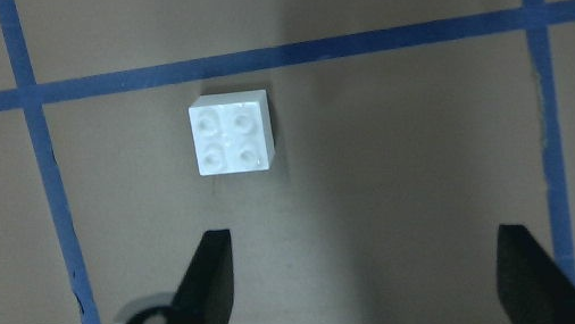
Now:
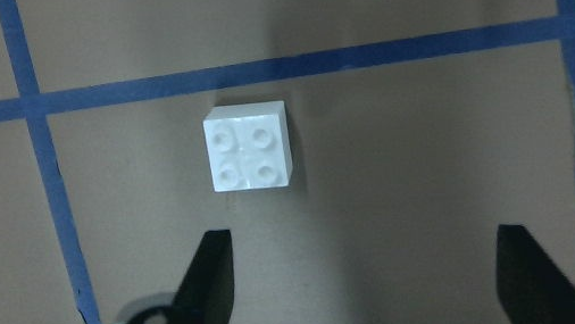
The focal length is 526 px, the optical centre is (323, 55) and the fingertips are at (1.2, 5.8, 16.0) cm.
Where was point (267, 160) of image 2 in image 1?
[248, 145]
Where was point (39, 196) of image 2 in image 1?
[35, 183]
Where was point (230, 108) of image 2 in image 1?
[214, 96]
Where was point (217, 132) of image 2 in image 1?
[202, 118]
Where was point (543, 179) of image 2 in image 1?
[513, 162]
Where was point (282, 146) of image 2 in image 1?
[263, 131]
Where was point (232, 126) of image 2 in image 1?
[216, 113]
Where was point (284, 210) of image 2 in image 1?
[266, 193]
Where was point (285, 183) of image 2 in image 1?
[266, 167]
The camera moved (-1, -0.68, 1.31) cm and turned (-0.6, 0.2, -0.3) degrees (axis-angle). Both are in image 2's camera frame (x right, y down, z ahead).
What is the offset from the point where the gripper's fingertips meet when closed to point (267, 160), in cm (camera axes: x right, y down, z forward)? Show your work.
Same point in image 1: (248, 145)
Lens distortion: small
With the camera's turn undone = (248, 145) rotated by (0.6, -0.2, 0.3) degrees = (246, 139)
Disparity in x = 246 - 267 = -21 px
Pixels from centre = 246 - 323 = -77 px
Depth = (focal length * move right - pixels from centre * move ahead) / disparity = (526 * (-1) - (-77) * 1.31) / (-21) = (-526 - (-100.87)) / (-21) = -425.13 / (-21) = 20.2 cm
Right of the camera = (x - centre x) * depth / focal length = (267 - 323) * 20.2 / 526 = -2.2 cm
Down from the camera = (y - centre y) * depth / focal length = (160 - 55) * 20.2 / 526 = 4.0 cm
From the fingertips = (right, down, depth) - fingertips = (-2.2, 4.0, 20.2) - (1.2, 5.8, 16.0) = (-3.4, -1.8, 4.2) cm
Is that point where the fingertips would close? no
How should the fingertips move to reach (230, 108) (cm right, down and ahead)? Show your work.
Same point in image 1: (214, 96)
Lens distortion: small
With the camera's turn undone = (214, 96) rotated by (0.6, -0.2, 0.3) degrees = (212, 90)
Disparity in x = 212 - 230 = -18 px
Pixels from centre = 212 - 323 = -111 px
Depth = (focal length * move right - pixels from centre * move ahead) / disparity = (526 * (-1) - (-111) * 1.31) / (-18) = (-526 - (-145.41)) / (-18) = -380.59 / (-18) = 21.1 cm
Right of the camera = (x - centre x) * depth / focal length = (230 - 323) * 21.1 / 526 = -3.7 cm
Down from the camera = (y - centre y) * depth / focal length = (108 - 55) * 21.1 / 526 = 2.1 cm
From the fingertips = (right, down, depth) - fingertips = (-3.7, 2.1, 21.1) - (1.2, 5.8, 16.0) = (-4.9, -3.7, 5.1) cm
Is that point where the fingertips would close? no
